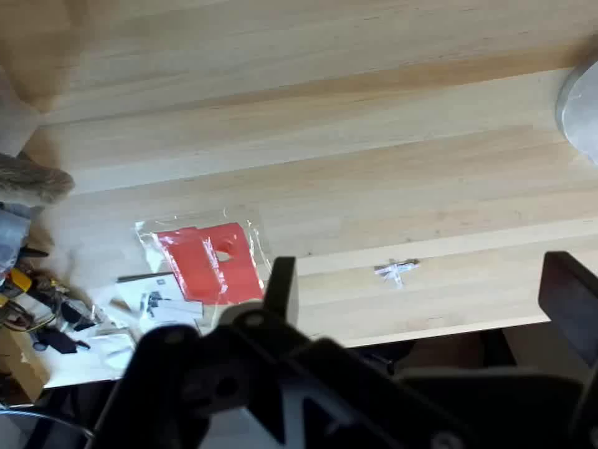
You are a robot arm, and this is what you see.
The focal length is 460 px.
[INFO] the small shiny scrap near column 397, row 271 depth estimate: 716 millimeters
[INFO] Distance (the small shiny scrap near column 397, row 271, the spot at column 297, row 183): 222 millimeters
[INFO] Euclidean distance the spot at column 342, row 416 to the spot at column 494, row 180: 599 millimeters
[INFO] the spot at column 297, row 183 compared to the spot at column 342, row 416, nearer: the spot at column 342, row 416
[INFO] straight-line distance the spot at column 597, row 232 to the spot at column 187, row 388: 725 millimeters
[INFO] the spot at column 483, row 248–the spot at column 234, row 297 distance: 404 millimeters
